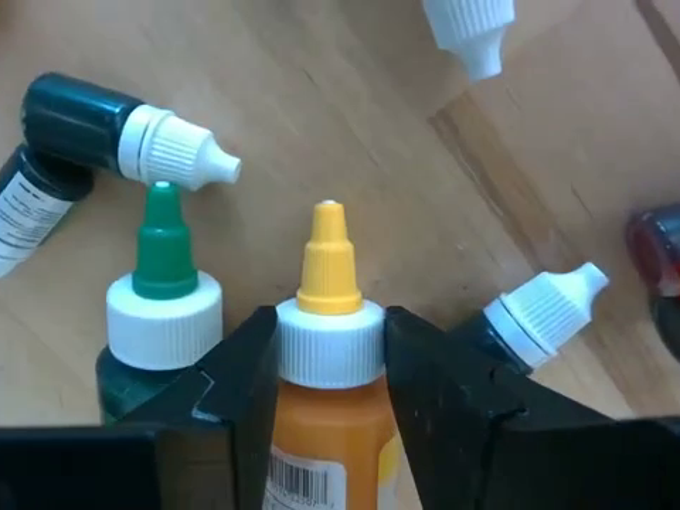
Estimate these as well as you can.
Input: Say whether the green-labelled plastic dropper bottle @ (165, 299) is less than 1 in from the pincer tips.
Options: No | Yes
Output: No
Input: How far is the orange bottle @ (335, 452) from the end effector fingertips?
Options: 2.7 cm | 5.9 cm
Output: 2.7 cm
